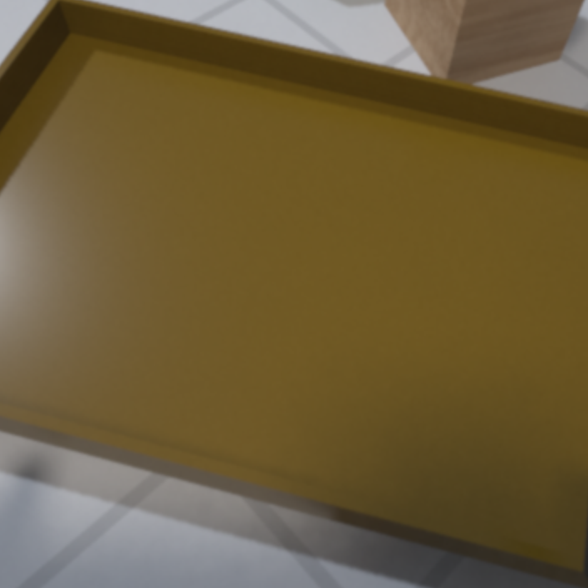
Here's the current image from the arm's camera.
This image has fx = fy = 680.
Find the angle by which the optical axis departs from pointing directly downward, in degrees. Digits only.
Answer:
29
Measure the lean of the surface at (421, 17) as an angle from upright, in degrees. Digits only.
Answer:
0
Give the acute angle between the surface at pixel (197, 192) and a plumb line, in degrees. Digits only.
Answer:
90
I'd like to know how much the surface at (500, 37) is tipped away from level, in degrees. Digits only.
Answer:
90
